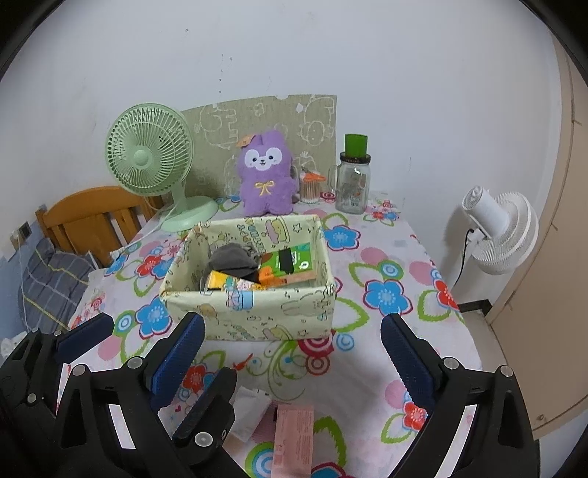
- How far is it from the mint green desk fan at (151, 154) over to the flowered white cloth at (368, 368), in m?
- Estimated: 0.52m.
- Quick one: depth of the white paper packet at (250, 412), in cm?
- Maybe 19cm.
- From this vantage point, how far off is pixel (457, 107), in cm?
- I'd estimate 44cm.
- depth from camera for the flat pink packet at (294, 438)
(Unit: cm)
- Close to 17cm.
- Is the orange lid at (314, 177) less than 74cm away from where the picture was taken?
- Yep
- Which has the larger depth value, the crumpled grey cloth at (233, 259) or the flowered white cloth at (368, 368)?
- Farther: the crumpled grey cloth
